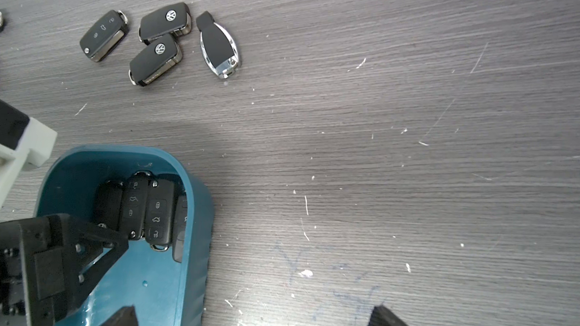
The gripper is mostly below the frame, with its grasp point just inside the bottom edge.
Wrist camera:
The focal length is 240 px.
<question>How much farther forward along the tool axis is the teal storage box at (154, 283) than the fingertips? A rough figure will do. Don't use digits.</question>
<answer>One hundred sixteen millimetres.</answer>
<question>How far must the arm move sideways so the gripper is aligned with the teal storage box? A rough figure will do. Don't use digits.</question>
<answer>Left one hundred twelve millimetres.</answer>
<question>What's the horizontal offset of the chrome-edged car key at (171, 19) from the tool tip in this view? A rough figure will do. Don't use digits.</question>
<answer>Left one hundred six millimetres.</answer>
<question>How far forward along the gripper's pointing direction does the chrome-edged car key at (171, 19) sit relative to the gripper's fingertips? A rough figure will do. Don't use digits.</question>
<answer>Two hundred sixty-four millimetres.</answer>
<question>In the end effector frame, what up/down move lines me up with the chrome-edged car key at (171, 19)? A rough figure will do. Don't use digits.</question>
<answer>Up one hundred twenty millimetres.</answer>
